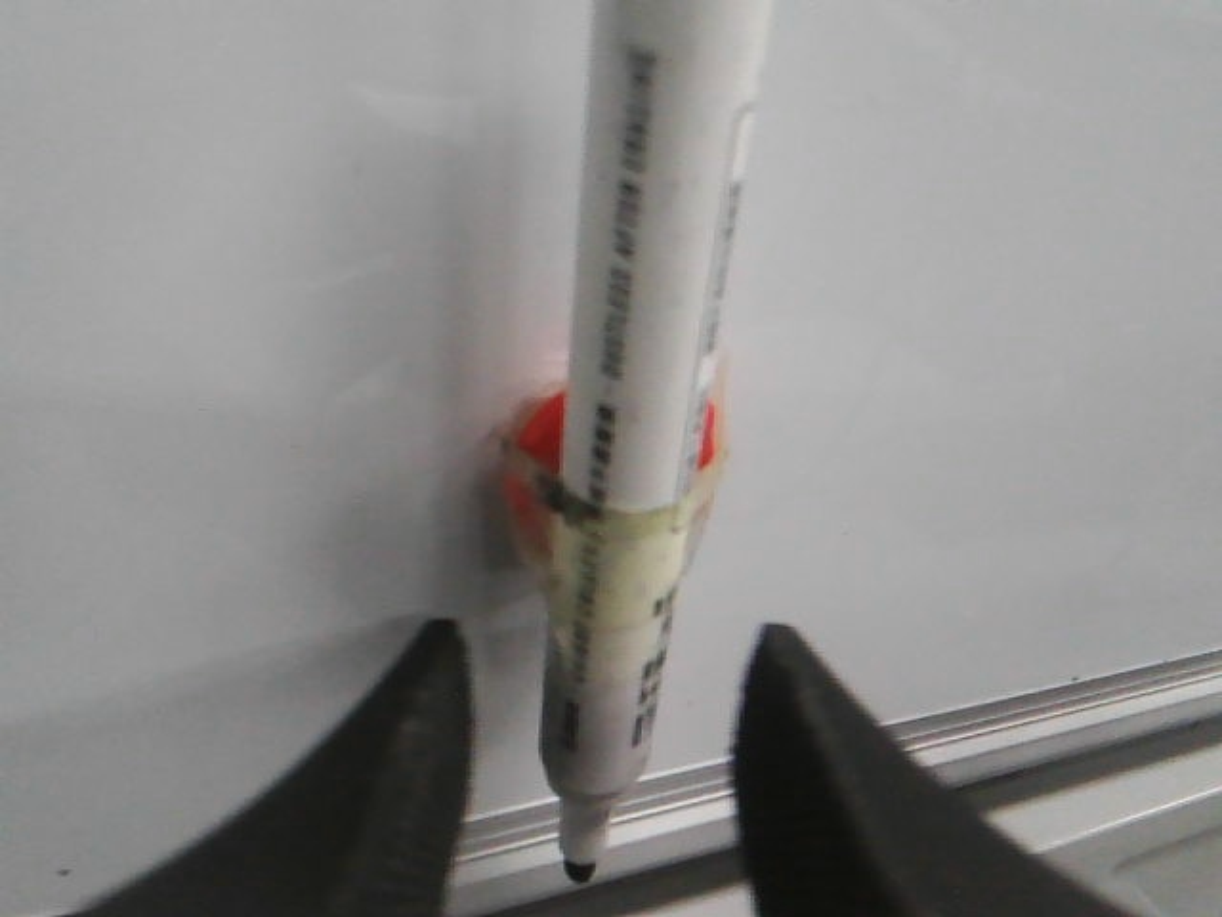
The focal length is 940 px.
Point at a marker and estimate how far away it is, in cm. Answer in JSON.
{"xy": [673, 62], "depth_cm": 9.0}
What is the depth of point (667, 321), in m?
0.106
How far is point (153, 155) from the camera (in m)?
0.107
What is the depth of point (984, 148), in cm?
14.8
